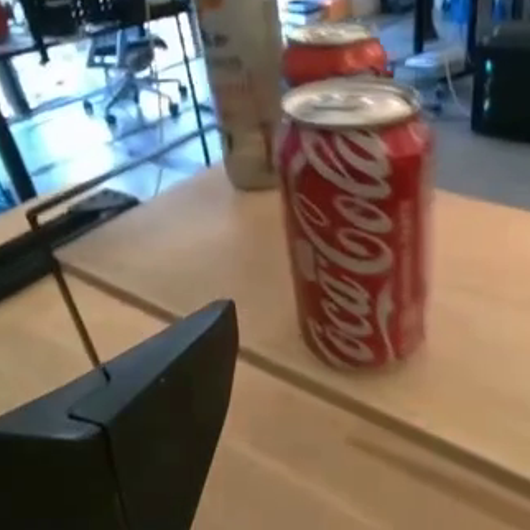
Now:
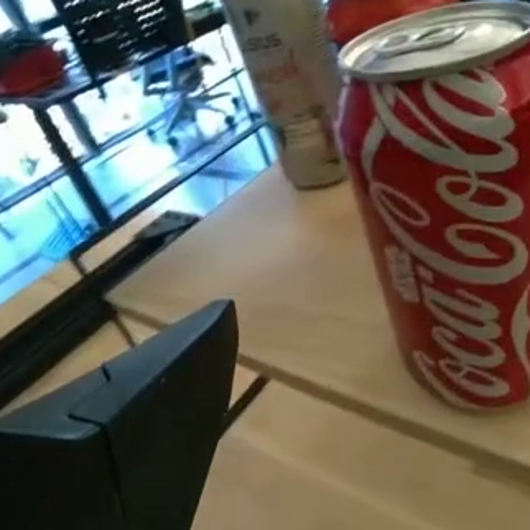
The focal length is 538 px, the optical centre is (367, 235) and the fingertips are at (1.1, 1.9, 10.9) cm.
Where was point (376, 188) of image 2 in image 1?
[297, 197]
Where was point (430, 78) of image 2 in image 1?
[339, 131]
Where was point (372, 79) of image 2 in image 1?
[303, 125]
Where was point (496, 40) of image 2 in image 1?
[386, 112]
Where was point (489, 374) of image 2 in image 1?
[358, 341]
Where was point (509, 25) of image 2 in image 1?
[400, 101]
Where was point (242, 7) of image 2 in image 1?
[214, 32]
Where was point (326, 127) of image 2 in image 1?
[268, 142]
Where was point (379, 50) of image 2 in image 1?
[311, 103]
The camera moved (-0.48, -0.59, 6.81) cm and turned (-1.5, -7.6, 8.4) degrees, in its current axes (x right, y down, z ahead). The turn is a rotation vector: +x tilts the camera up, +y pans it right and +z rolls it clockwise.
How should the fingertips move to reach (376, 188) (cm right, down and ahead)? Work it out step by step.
Same point in image 1: (297, 197)
Lens distortion: small, but the parallax is too slight for a reliable depth
Depth ≈ 14.7 cm
Right of the camera = (x − centre x) × depth ÷ focal length = (376 − 367) × 14.7 ÷ 538 = 0.2 cm
Down from the camera = (y − centre y) × depth ÷ focal length = (188 − 235) × 14.7 ÷ 538 = -1.3 cm
Offset = (right, down, depth) − fingertips = (0.2, -1.3, 14.7) − (1.1, 1.9, 10.9) = (-0.9, -3.2, 3.8) cm
Would closing now pinch that exact spot? no
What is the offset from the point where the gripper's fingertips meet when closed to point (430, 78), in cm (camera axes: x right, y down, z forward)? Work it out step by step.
Same point in image 1: (339, 131)
Lens distortion: small
Corrected for the turn = (339, 131) rotated by (1.5, 7.6, -8.4) degrees = (394, 116)
Shift in y = 116 − 78 = 38 px
Pixels from centre = 116 − 235 = -119 px
Depth = (focal length × move down − pixels from centre × move ahead) ÷ shift = (538 × (-0.59) − (-119) × 6.81) ÷ 38 = (-317.42 − (-810.39)) ÷ 38 = 492.97 ÷ 38 = 13.0 cm
Right of the camera = (x − centre x) × depth ÷ focal length = (430 − 367) × 13.0 ÷ 538 = 1.5 cm
Down from the camera = (y − centre y) × depth ÷ focal length = (78 − 235) × 13.0 ÷ 538 = -3.8 cm
Offset = (right, down, depth) − fingertips = (1.5, -3.8, 13.0) − (1.1, 1.9, 10.9) = (0.4, -5.7, 2.1) cm
Would closing now pinch that exact spot? no
